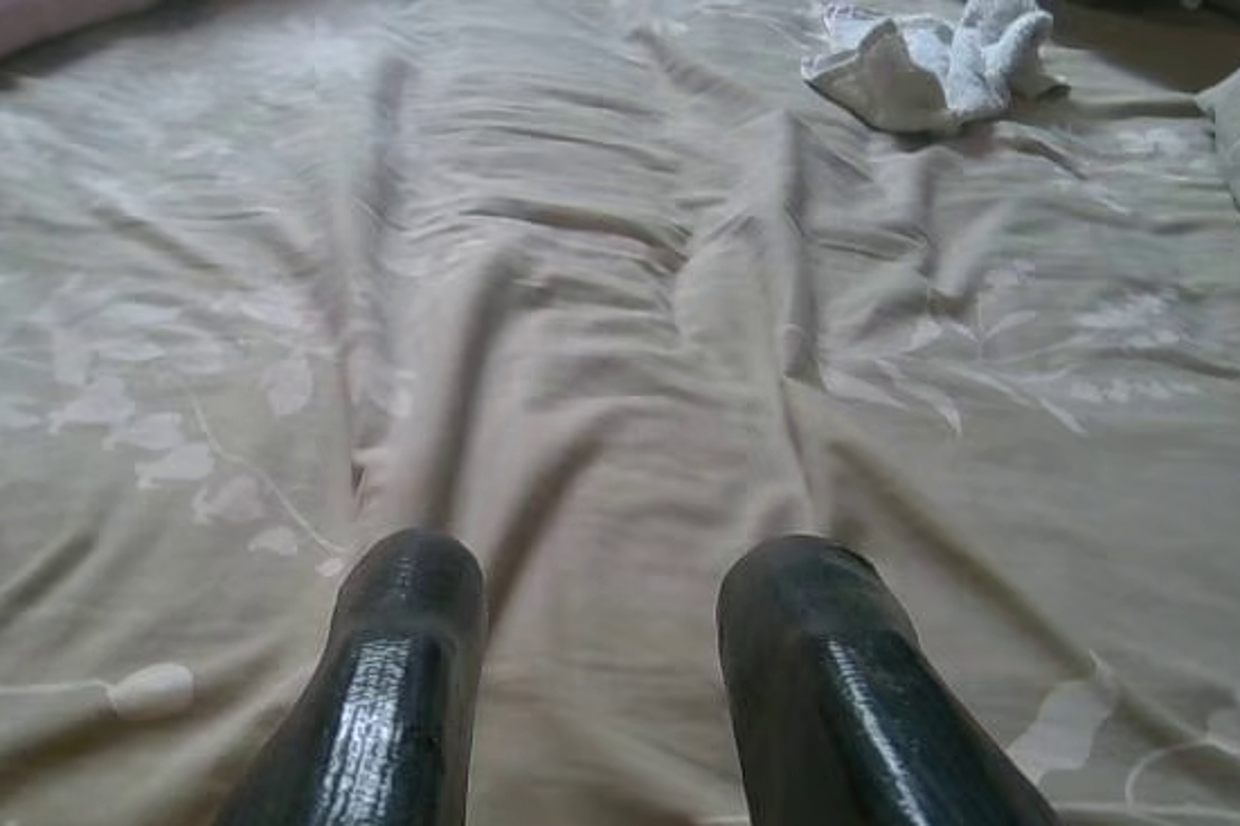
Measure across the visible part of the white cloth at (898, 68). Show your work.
Actual size ≈ 15.6 cm
Endpoints: (804, 72), (1040, 64)
Size in the image = √((1040 − 804)² + (72 − 64)²) = 236 px
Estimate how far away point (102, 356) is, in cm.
34.5
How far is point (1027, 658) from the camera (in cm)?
28.6
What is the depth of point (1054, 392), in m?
0.386
